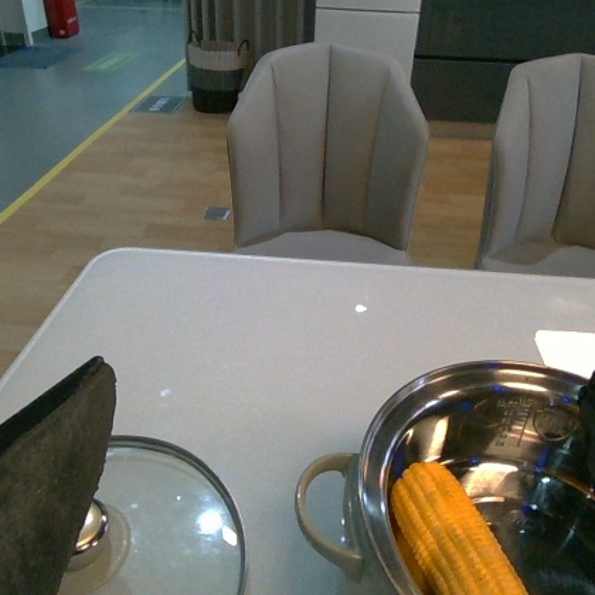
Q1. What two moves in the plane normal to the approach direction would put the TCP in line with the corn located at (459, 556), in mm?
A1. Lining up the fingers on the corn located at (459, 556) means moving them 85 millimetres to the right and 230 millimetres down.

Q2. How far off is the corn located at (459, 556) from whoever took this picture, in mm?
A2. Looking through the camera, the corn located at (459, 556) is about 315 millimetres away.

